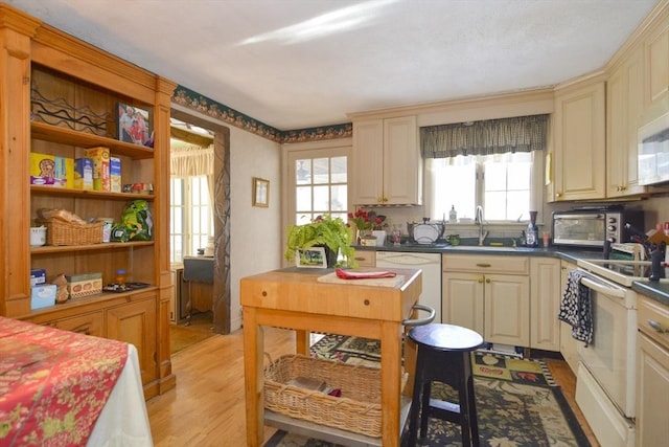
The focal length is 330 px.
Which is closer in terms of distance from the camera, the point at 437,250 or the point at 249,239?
the point at 437,250

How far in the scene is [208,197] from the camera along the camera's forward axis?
15.3ft

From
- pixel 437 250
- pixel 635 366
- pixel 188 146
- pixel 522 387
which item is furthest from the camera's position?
pixel 188 146

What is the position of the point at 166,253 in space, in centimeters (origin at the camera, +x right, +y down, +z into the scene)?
(-124, 22, 245)

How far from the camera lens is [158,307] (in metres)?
2.40

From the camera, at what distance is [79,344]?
98cm

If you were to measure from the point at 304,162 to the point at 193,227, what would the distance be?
1881 millimetres

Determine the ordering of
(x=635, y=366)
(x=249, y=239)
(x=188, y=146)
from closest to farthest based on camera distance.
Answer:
(x=635, y=366) → (x=249, y=239) → (x=188, y=146)

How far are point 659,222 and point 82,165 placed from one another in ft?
12.7

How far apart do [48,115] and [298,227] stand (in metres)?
1.70

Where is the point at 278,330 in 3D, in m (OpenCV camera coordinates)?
(-0.62, 1.18, 3.68)

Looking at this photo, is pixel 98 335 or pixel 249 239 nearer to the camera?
pixel 98 335

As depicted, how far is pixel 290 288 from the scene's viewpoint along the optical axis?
4.80 feet

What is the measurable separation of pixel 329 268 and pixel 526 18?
1.85 meters

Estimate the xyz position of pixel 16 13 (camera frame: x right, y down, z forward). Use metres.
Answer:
(-1.52, -1.00, 1.59)

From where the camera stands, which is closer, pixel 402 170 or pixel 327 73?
pixel 327 73

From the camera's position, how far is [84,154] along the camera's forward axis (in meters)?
2.25

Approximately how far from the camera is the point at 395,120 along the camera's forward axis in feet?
11.6

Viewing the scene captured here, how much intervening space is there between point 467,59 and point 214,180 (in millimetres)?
2610

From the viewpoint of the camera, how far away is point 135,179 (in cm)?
255

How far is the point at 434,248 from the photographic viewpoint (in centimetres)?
313

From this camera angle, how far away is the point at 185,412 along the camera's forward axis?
209cm

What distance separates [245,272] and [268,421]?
231 cm
